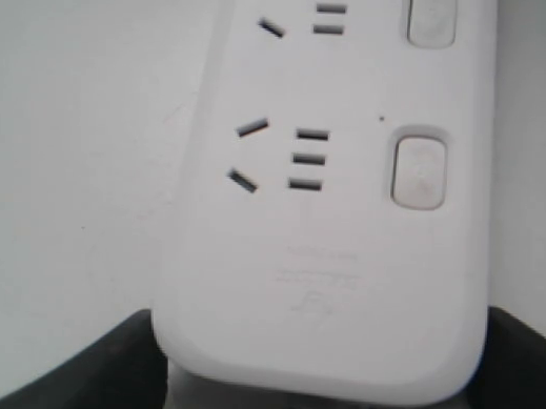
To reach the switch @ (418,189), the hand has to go right.
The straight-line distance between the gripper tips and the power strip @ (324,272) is 31 millimeters.
